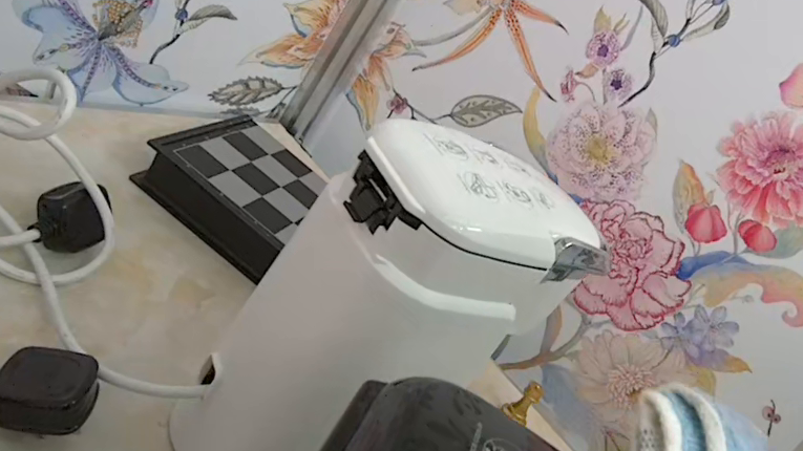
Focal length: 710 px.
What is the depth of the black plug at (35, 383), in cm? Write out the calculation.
True span ≈ 4.2 cm
Edge pixels: (31, 433), (38, 347)
Apparent span = √((38 - 31)² + (433 - 347)²) = 86 px
Distance = focal length · true span / apparent span = 710 · 4.2 / 86 = 34.7 cm
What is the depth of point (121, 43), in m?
0.657
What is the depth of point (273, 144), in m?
0.722
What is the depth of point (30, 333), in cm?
42.4
